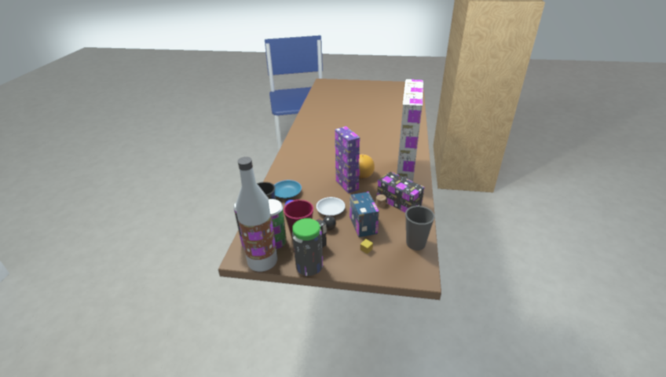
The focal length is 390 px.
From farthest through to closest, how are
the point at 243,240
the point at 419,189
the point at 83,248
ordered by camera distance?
1. the point at 83,248
2. the point at 419,189
3. the point at 243,240

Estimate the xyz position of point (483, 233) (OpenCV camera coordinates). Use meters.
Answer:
(0.910, 0.273, 2.387)

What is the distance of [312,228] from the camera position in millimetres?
906

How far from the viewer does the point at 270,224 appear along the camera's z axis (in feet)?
3.048

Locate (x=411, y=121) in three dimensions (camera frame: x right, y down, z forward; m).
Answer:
(0.220, -0.187, 1.098)

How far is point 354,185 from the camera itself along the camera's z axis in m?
1.232

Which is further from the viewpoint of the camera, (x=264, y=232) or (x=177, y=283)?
(x=177, y=283)

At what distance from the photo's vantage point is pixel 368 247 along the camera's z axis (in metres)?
1.013

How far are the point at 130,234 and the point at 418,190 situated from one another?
2013mm

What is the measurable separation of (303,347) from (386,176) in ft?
3.343

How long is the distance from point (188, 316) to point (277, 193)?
108.6cm

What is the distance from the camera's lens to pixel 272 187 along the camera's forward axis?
3.731 ft

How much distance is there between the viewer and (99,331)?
189.0 centimetres

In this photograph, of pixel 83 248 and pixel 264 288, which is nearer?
pixel 264 288

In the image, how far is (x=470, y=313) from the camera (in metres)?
1.927

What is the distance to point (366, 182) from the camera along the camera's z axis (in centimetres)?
128.4

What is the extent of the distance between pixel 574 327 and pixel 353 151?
148.8 cm
